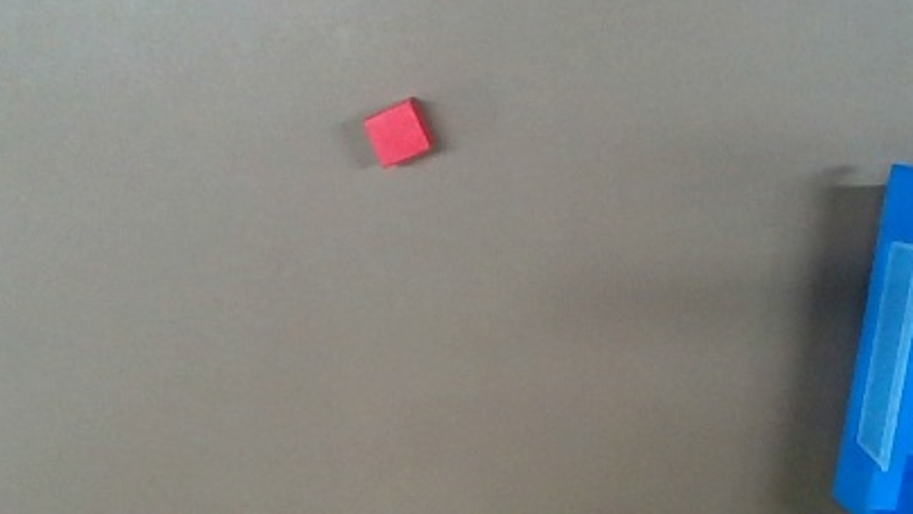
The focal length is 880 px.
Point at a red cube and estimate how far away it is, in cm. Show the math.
Position in the image: (400, 134)
Edge pixels: (387, 109), (412, 159)
Apparent size = sqrt((412 - 387)**2 + (159 - 109)**2) = 56 px
True size ~ 3.7 cm
Distance from the camera = focal length * true size / apparent size = 880 * 3.7 / 56 = 58.1 cm
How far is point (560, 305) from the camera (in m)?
0.635
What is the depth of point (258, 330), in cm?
65.2
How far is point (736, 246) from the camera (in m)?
0.617
